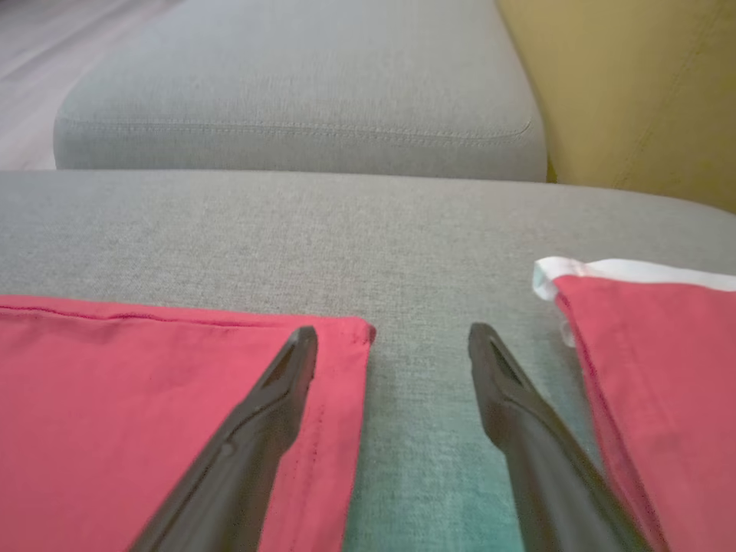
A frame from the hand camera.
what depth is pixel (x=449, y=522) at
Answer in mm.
111 mm.

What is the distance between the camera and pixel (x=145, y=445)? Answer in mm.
123 mm.

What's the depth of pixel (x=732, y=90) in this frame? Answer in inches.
11.1 in.

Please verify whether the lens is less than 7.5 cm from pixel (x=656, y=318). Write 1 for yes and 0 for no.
0

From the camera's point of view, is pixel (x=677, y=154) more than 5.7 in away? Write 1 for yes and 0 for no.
1

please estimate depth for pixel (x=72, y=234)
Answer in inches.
8.2 in.

